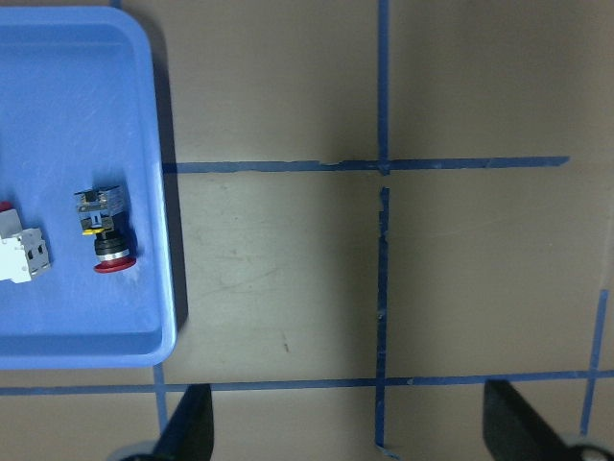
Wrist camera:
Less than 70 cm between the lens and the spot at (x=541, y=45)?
yep
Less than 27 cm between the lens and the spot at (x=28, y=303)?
nope
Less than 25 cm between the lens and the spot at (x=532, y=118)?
nope
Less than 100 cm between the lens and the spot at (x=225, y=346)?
yep
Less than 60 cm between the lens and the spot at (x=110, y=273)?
yep
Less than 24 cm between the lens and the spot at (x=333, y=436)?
nope
